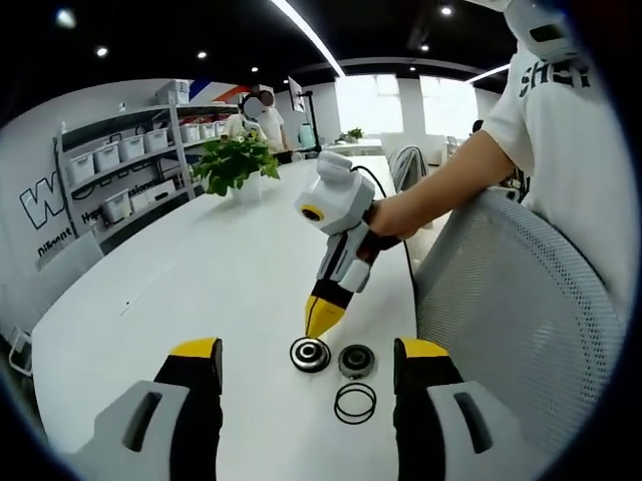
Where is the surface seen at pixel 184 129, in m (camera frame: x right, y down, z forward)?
(-1.701, -1.466, 2.024)

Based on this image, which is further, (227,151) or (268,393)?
(227,151)

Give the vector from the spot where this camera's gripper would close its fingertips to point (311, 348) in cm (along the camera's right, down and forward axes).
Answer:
(-1.0, 6.7, 11.8)

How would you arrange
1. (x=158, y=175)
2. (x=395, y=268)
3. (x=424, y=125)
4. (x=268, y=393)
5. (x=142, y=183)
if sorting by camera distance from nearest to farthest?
(x=268, y=393)
(x=395, y=268)
(x=142, y=183)
(x=158, y=175)
(x=424, y=125)

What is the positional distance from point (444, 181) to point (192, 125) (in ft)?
9.715

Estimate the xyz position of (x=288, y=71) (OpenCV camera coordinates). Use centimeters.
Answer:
(-71.2, -427.5, 392.2)

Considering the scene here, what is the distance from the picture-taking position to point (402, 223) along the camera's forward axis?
9.38 inches

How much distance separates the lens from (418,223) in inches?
9.72

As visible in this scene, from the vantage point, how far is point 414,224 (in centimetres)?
24.5

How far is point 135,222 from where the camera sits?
1848 mm

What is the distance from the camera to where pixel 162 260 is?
0.519 meters

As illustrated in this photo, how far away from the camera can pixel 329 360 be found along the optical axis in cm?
23.2

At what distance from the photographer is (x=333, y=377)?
213 millimetres

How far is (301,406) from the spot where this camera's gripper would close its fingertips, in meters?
0.138

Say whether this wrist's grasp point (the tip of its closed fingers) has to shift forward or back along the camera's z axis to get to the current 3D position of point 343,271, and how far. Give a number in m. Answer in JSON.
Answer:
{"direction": "forward", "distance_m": 0.092}

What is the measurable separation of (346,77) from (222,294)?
240.36 inches

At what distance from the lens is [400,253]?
41.6cm

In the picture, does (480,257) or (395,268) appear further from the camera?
(395,268)

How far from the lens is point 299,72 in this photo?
406.1 cm

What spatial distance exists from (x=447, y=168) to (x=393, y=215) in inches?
4.59

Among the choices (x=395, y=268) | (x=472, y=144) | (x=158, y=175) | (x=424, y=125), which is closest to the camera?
(x=472, y=144)

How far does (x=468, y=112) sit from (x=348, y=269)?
6391 millimetres

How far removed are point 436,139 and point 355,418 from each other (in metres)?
6.065

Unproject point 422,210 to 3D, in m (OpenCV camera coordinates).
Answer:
(0.132, -0.042, 0.240)

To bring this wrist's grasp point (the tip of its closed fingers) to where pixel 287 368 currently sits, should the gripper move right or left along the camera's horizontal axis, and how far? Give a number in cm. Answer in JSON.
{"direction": "left", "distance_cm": 4.0}

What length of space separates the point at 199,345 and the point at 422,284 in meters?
0.340
